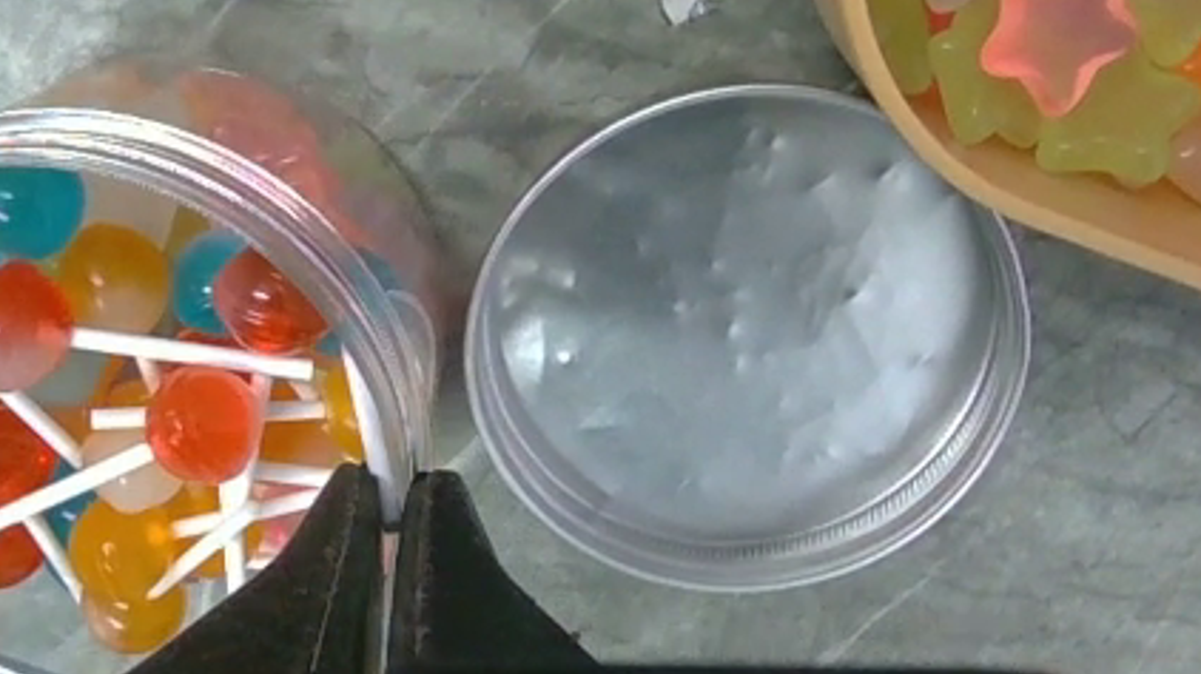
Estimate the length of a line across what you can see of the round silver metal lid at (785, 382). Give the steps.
Actual size ~ 8.9 cm
Edges: (547, 171), (937, 516)
Size in pixels = sqrt((937 - 547)**2 + (516 - 171)**2) = 521 px
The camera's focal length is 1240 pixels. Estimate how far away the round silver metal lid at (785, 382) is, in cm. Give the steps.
Distance = focal length * actual size / size in pixels = 1240 * 8.9 / 521 = 21.2 cm
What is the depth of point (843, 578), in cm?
21.8
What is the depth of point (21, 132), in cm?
13.8
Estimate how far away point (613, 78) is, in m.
0.19
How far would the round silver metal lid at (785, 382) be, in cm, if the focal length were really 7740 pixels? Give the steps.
Distance = focal length * actual size / size in pixels = 7740 * 8.9 / 521 = 132.2 cm
